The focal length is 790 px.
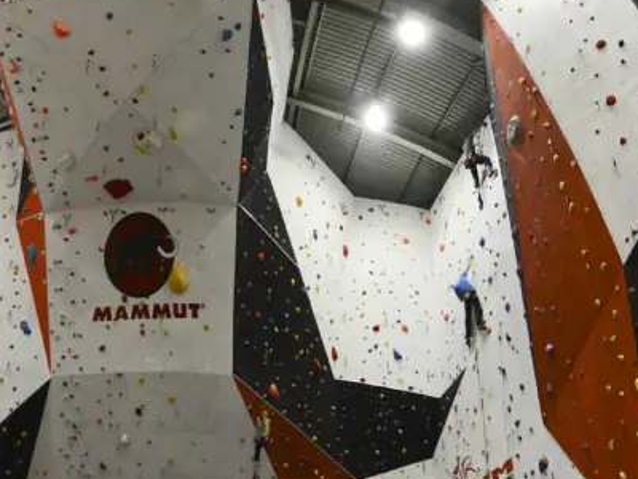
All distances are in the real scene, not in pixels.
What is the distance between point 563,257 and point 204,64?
4.66 m

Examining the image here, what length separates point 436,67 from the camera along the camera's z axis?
474 inches

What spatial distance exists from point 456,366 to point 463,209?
2358 mm

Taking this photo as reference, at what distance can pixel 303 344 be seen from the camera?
11977mm

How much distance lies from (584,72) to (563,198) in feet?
4.14

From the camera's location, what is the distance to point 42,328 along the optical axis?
11.3 m

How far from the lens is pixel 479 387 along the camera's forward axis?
11.1 meters

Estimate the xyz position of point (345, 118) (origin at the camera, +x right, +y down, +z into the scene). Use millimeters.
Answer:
(352, -1868, 13123)

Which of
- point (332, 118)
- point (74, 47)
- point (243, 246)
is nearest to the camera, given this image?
point (74, 47)

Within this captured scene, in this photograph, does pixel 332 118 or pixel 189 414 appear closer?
pixel 189 414

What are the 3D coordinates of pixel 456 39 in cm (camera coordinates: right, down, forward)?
(174, -260, 1136)

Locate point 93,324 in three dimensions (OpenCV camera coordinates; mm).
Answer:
(-3176, 1190, 10822)

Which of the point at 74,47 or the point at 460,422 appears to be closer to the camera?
the point at 74,47

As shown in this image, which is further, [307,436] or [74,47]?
[307,436]

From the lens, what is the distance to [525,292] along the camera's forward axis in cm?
970

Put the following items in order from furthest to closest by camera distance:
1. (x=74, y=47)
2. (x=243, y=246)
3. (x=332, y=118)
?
1. (x=332, y=118)
2. (x=243, y=246)
3. (x=74, y=47)

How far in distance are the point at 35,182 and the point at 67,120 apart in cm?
109

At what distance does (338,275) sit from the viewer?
515 inches

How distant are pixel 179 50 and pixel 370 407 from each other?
610 centimetres

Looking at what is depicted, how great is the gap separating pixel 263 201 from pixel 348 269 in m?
2.21

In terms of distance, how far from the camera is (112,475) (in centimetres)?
1096

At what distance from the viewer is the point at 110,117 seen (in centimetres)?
1012

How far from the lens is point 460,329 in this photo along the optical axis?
476 inches
